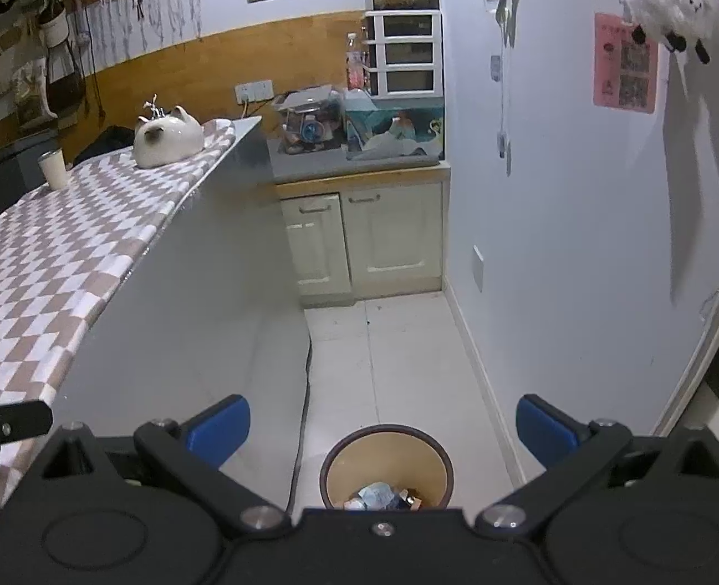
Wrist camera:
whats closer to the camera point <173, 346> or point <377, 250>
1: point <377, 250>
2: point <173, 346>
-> 2: point <173, 346>
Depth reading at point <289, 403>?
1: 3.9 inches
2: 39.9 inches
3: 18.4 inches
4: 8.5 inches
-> 2: 39.9 inches
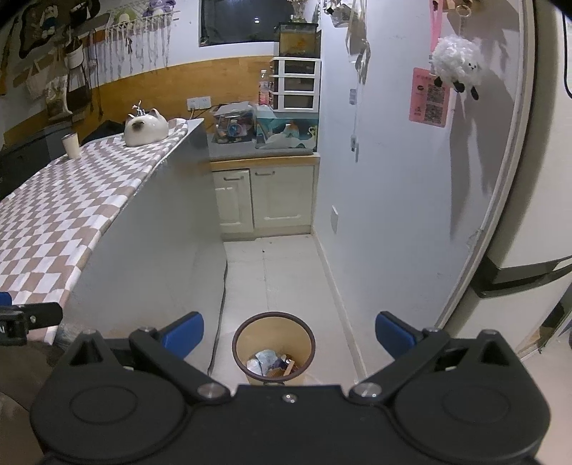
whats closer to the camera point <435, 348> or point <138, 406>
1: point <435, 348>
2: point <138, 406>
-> 2: point <138, 406>
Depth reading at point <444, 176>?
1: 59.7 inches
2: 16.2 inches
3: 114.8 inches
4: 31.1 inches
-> 2: 16.2 inches
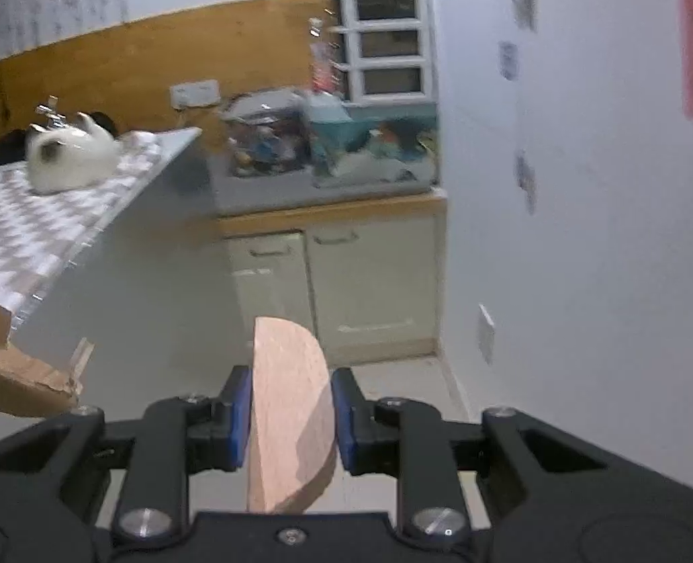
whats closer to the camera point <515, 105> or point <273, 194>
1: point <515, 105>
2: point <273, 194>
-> 1: point <515, 105>
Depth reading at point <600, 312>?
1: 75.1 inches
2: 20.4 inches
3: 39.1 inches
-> 2: 20.4 inches
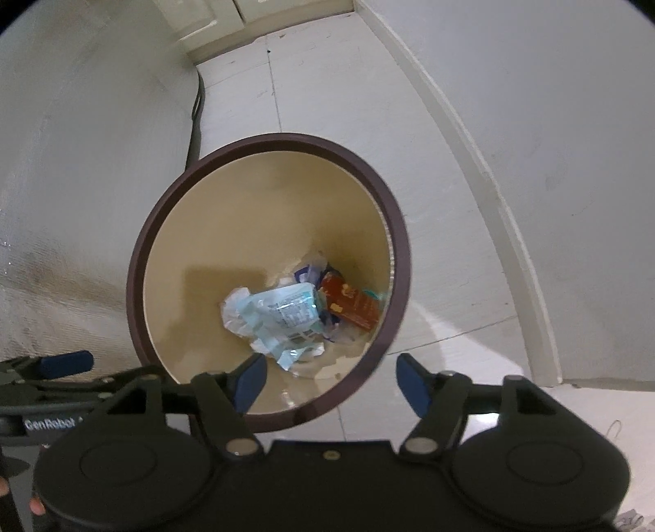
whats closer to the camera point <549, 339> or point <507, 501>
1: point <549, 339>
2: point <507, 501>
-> 2: point <507, 501>
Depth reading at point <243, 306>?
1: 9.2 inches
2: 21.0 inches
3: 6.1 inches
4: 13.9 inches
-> 4: 13.9 inches
